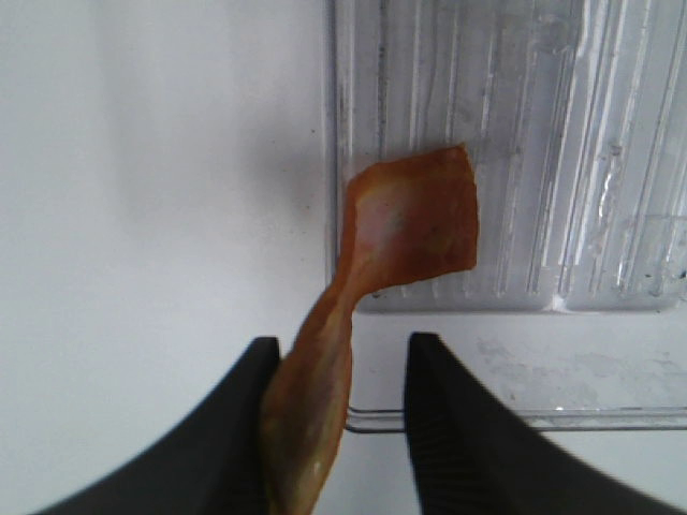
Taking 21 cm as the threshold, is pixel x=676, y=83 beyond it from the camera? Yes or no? No.
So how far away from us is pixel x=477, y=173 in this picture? ~17.0 cm.
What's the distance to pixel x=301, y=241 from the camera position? ~17.7 cm.
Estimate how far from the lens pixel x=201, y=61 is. ~15.5 cm.
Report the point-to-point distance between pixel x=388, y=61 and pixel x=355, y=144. ~2.6 cm.
